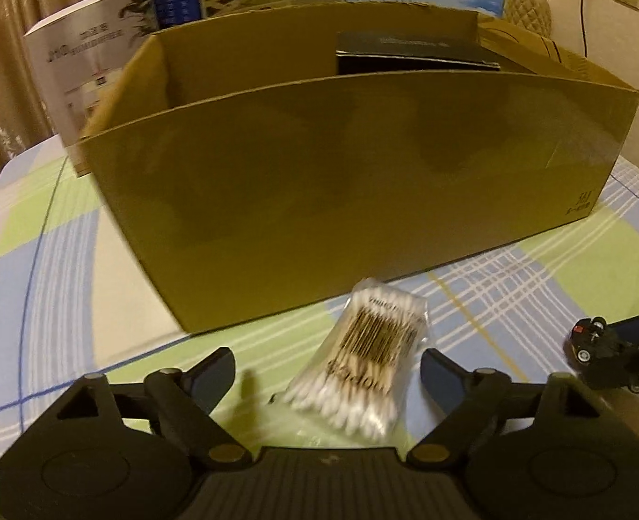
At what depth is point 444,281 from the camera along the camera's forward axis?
20.7 centimetres

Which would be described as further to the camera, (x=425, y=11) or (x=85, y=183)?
(x=85, y=183)

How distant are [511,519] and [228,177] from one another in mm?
127

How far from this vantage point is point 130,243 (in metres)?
0.129

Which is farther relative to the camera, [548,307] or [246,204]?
[548,307]

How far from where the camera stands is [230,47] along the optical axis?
0.255 m

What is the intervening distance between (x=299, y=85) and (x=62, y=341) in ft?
0.709

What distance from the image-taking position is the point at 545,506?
3.7cm

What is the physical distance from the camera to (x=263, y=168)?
0.406ft

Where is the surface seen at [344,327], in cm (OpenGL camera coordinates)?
(1.2, -3.2, -16.7)

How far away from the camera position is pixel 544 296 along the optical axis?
0.635ft

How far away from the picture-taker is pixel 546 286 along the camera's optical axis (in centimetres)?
19.8

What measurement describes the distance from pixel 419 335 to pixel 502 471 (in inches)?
4.72

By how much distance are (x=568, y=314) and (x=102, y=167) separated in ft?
0.848

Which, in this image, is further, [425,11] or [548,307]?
[425,11]

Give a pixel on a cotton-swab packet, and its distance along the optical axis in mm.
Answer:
[366,351], 158 mm

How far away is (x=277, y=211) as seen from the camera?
5.54 inches

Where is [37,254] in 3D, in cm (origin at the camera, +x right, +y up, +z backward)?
(-25.7, 0.7, -24.0)
